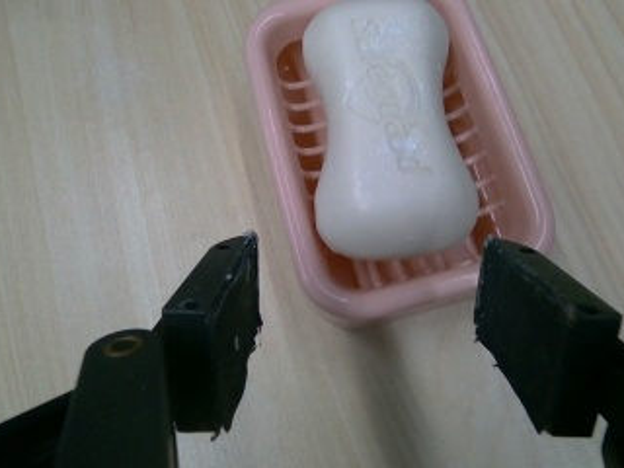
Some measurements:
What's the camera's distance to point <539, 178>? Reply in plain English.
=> I'd estimate 13.9 cm.
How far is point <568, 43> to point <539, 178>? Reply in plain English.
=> Best guess: 8.9 cm.
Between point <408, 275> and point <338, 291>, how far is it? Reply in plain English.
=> Approximately 2.5 cm.
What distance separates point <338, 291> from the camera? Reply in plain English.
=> It's about 13.3 cm away.
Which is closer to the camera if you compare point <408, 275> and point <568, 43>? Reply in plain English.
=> Point <408, 275> is closest.
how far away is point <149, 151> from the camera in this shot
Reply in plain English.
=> About 18.5 cm.
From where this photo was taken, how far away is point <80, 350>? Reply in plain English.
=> Roughly 16.5 cm.
